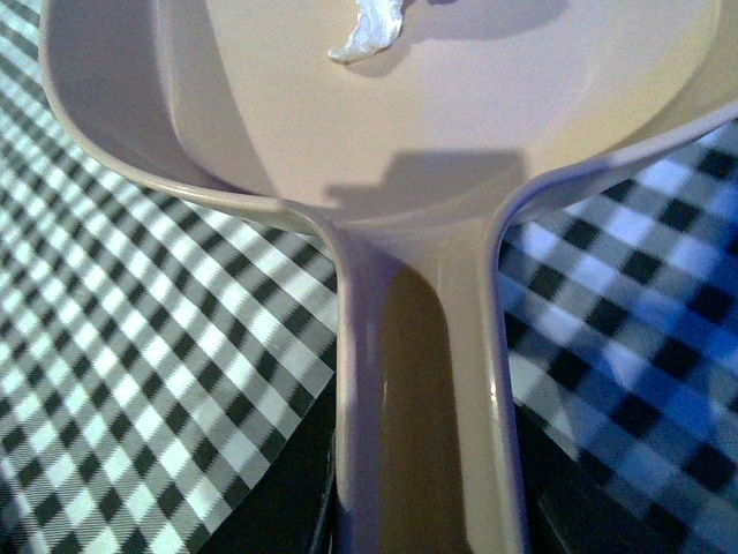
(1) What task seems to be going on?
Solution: A scoop-like tool is being held over a checked cloth with a small white scrap in it, perhaps to clear up litter.
(2) What's the camera's distance to the beige dustpan at 438,104?
Solution: Approximately 6.1 inches
(3) Depth of pixel 571,79 from the viewer?
Solution: Approximately 5.8 inches
(4) Could you figure out which of pixel 717,194 and the black-and-white checked bedsheet at 128,382 is farther away?
Solution: The black-and-white checked bedsheet at 128,382
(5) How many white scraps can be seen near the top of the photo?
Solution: One white scrap can be seen there.
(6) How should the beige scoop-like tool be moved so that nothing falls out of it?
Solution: Keep it level and move it slowly so that whatever is in it doesn't slide out.
